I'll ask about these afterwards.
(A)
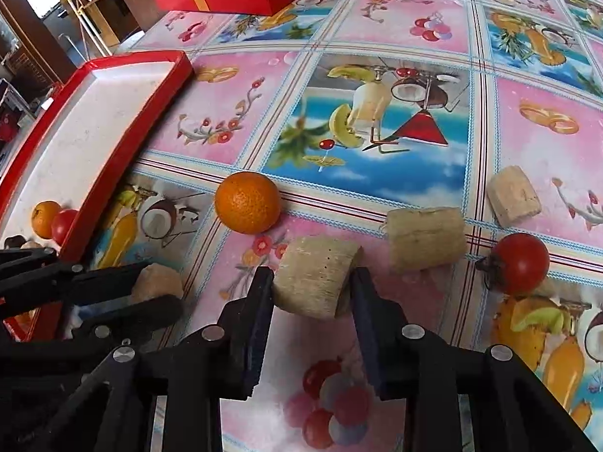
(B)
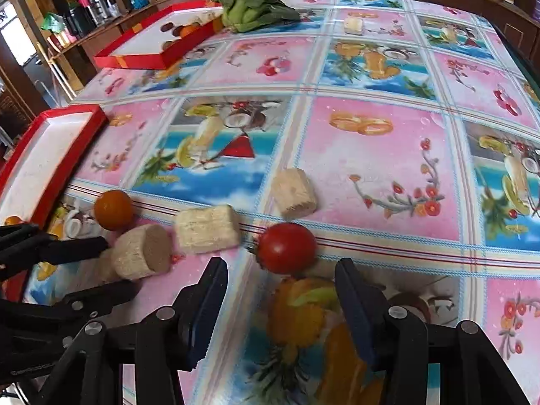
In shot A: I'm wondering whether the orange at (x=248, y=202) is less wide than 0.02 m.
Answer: No
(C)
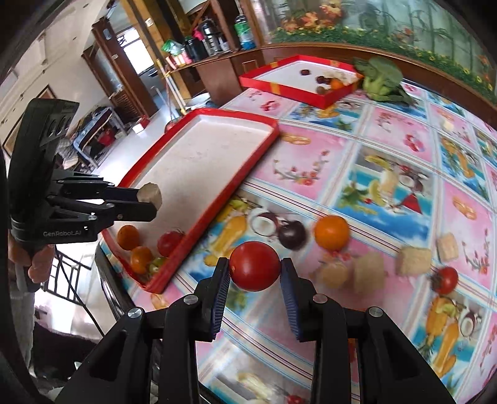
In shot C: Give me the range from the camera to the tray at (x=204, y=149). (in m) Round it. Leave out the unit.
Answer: 0.31
